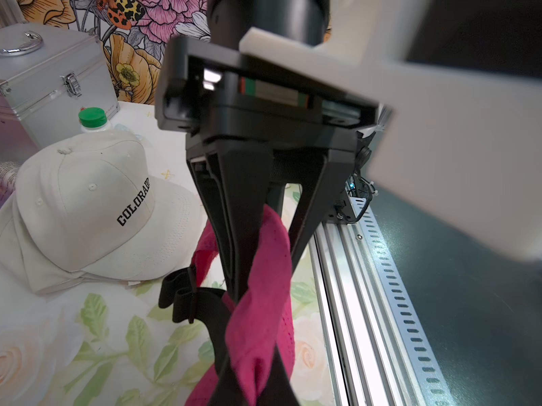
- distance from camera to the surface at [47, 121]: 36.7 cm
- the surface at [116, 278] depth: 30.2 cm
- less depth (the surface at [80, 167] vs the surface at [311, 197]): the surface at [311, 197]
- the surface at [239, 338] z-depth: 7.2 cm
